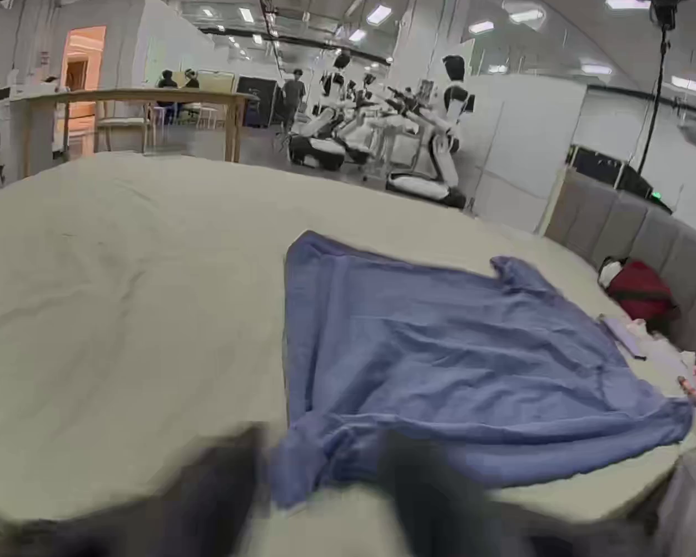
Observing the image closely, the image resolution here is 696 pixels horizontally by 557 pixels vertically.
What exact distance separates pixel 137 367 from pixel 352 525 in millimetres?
212

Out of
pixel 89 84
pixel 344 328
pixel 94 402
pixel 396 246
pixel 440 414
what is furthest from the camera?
pixel 89 84

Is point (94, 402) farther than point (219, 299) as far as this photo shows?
No

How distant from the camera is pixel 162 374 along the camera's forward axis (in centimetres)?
22.7

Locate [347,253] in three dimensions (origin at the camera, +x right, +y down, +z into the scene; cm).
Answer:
(0.0, -4.2, 52.0)

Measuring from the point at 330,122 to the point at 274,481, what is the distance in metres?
4.096

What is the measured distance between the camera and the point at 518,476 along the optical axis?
0.704ft

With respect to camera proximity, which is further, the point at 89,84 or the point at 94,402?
the point at 89,84

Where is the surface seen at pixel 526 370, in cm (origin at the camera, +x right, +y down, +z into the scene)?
(22.9, 11.4, 35.3)

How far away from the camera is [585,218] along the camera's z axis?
1.069 meters

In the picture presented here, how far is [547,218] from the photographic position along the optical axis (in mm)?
1304

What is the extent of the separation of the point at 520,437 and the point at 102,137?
3802 mm

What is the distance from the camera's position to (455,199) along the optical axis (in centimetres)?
262.0

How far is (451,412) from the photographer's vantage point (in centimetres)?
26.6

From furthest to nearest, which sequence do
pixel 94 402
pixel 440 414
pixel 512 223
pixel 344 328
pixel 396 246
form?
pixel 512 223 > pixel 396 246 > pixel 344 328 > pixel 440 414 > pixel 94 402

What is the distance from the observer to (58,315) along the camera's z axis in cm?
23.6

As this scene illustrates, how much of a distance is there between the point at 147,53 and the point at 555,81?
711.0 cm

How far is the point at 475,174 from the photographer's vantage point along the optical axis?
3.389m

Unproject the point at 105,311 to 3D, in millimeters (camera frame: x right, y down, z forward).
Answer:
(-254, 33, 267)

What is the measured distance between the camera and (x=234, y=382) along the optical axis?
244 mm

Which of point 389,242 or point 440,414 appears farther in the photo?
point 389,242

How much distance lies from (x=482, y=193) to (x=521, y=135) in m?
0.811

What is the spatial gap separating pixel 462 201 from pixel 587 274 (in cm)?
187.1
